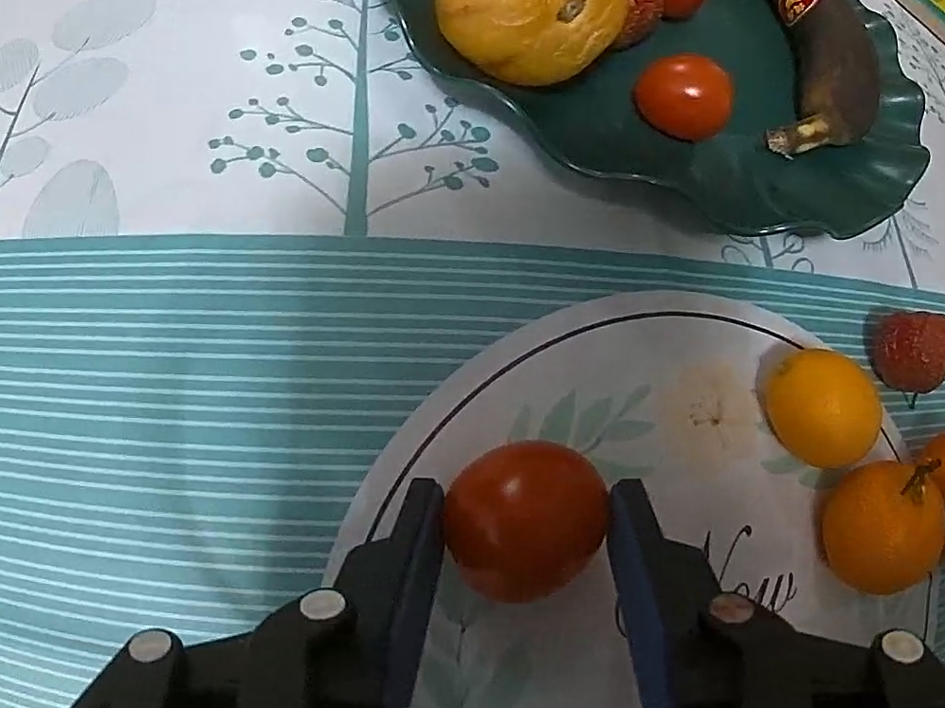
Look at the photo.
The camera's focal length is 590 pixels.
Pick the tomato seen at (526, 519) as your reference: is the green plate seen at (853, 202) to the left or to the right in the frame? right
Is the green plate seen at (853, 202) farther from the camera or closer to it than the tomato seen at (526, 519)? farther
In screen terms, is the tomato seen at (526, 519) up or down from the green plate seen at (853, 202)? down
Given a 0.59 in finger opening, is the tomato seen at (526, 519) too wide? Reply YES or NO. YES
